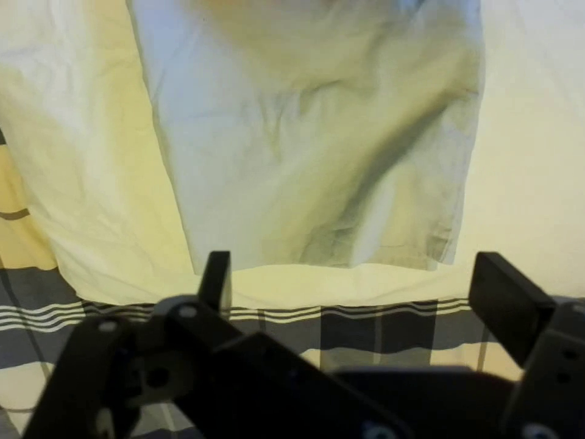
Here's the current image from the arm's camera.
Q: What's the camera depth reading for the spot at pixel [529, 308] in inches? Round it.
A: about 5 inches
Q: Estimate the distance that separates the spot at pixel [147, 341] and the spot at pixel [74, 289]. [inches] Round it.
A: about 17 inches
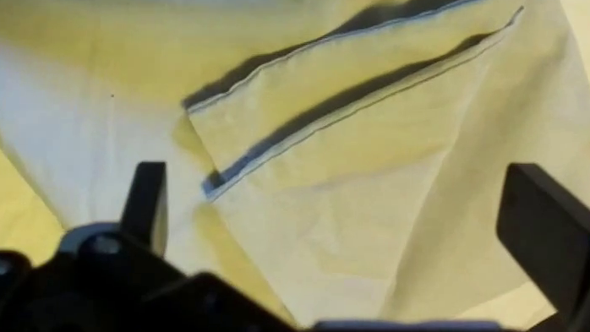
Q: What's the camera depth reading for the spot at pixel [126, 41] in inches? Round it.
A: about 10 inches
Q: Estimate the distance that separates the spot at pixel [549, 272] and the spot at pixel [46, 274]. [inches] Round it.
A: about 4 inches
